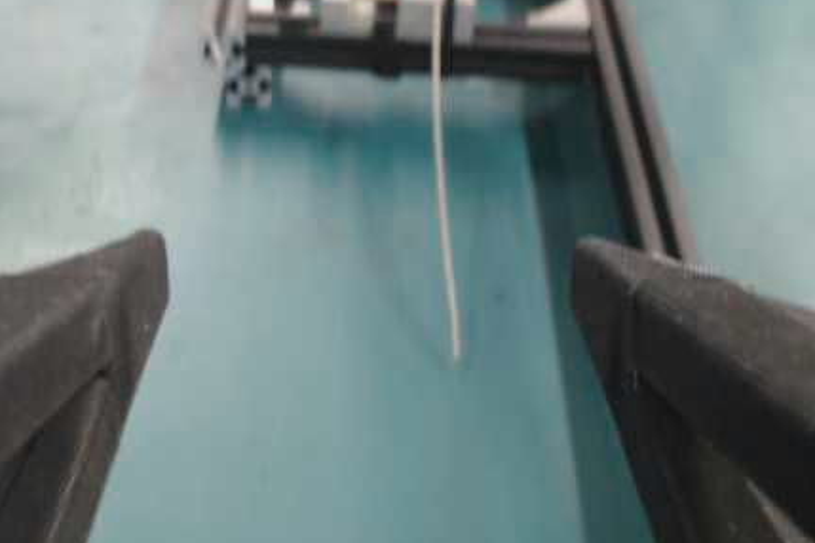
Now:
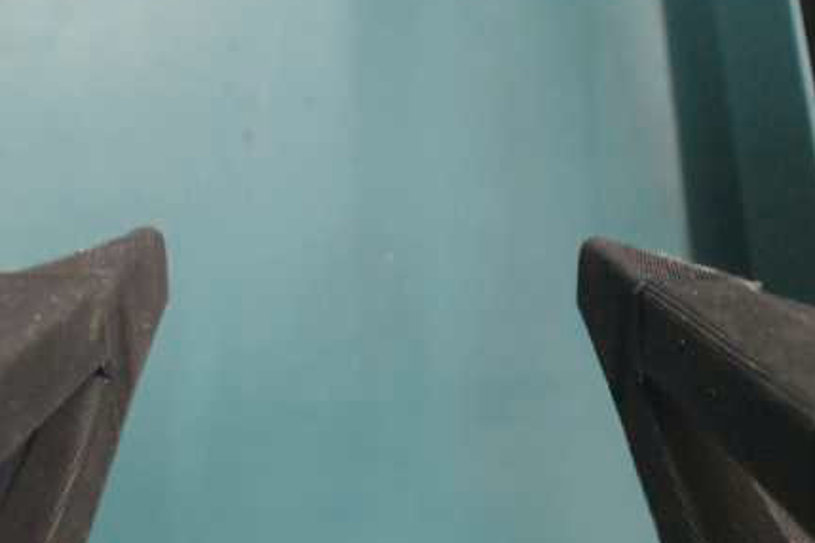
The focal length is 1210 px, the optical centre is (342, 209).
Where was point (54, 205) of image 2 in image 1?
[123, 525]
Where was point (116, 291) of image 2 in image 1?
on the gripper
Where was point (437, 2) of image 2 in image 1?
[400, 383]
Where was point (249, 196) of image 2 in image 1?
[265, 518]
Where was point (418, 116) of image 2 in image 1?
[387, 462]
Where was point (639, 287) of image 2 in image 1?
on the gripper
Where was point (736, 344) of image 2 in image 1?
on the gripper
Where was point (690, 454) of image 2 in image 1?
on the gripper
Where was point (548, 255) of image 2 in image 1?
out of view
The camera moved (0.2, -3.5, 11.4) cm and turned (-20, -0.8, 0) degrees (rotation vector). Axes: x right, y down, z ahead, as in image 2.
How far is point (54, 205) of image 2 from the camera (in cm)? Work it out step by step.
Same point in image 1: (123, 525)
Lens distortion: small
Without the rotation = (123, 525) rotated by (20, 0.8, 0) degrees = (146, 95)
Shift in y = 95 - 205 = -110 px
Pixels from centre = 95 - 209 = -114 px
Depth = (focal length × move down - pixels from centre × move ahead) / shift = (1210 × (-3.5) - (-114) × 11.4) / (-110) = (-4235 - (-1299.6)) / (-110) = -2935.4 / (-110) = 26.7 cm
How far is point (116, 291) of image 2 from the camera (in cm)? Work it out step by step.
Same point in image 1: it moves with the camera, so can't triangulate
Depth ≈ 13.7 cm
